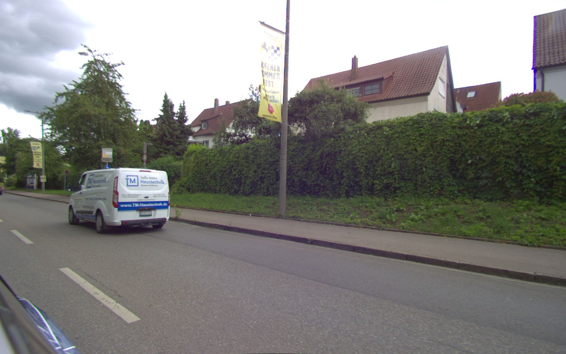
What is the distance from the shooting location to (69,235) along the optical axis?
829 centimetres

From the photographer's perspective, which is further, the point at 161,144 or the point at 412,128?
the point at 161,144

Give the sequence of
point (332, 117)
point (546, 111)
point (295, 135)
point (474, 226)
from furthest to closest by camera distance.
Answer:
point (295, 135), point (332, 117), point (546, 111), point (474, 226)

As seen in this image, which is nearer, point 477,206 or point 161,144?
point 477,206

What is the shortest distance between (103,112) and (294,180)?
22018mm

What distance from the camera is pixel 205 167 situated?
18.8 metres

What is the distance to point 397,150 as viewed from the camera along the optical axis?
1080 centimetres

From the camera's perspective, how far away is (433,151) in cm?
1000

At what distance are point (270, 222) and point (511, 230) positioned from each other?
6887 millimetres

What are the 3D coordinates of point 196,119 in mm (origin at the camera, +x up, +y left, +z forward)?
(8298, 12406, 44329)

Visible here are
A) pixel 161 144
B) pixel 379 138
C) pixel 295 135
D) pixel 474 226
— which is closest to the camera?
pixel 474 226

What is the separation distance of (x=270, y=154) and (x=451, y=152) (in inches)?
317

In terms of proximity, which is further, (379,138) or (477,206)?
(379,138)

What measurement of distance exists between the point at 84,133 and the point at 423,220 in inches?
1128

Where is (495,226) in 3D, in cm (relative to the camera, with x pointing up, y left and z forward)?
(-129, -570, 773)

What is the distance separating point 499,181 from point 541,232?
254 centimetres

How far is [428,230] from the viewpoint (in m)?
8.21

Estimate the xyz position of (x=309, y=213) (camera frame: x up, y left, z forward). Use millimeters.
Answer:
(-1404, -1192, 11339)

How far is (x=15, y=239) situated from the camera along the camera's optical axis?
7.45 metres

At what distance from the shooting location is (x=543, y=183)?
835cm

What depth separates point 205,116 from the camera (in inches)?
1712

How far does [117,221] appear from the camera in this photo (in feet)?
25.7

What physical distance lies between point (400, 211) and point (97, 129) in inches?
1123
